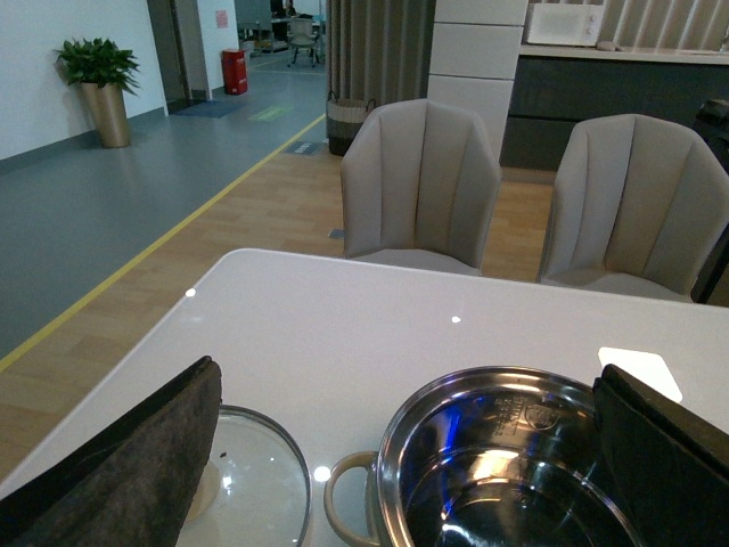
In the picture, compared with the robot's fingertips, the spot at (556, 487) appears lower.
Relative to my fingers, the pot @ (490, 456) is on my right.
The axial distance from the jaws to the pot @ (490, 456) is 195 millimetres.
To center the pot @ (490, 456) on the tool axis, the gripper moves 105 millimetres to the right and 271 millimetres down.
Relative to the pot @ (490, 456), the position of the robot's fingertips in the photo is higher.
